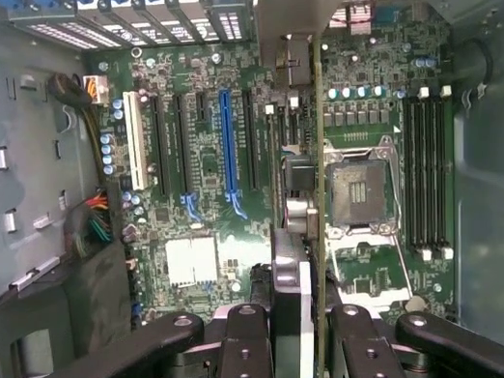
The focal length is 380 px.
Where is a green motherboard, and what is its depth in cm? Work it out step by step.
Pixel: (199, 216)
Edges: (108, 174), (451, 161)
Apparent span = sqrt((451 - 108)^2 + (174 - 161)^2) = 343 px
Physical span ≈ 31.3 cm
Distance from the camera = focal length * physical span / apparent span = 380 * 31.3 / 343 = 34.7 cm
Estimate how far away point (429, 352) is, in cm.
9.3
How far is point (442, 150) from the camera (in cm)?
34.7
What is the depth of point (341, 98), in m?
0.341
